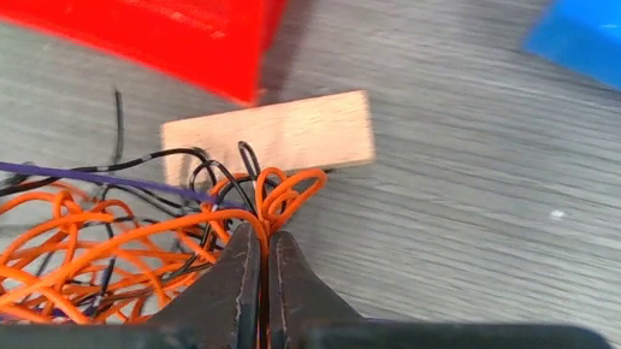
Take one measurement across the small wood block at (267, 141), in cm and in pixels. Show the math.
True size: about 2.1 cm
Endpoints: (263, 107), (271, 166)
Size in pixels = sqrt((271 - 263)^2 + (166 - 107)^2) = 60 px
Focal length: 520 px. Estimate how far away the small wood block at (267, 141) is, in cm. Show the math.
Distance from the camera = focal length * true size / size in pixels = 520 * 2.1 / 60 = 18.2 cm
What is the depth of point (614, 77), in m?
0.148
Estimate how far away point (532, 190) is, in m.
0.180
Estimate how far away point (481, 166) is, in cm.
18.4
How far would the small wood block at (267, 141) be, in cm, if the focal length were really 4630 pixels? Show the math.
Distance from the camera = focal length * true size / size in pixels = 4630 * 2.1 / 60 = 162.1 cm
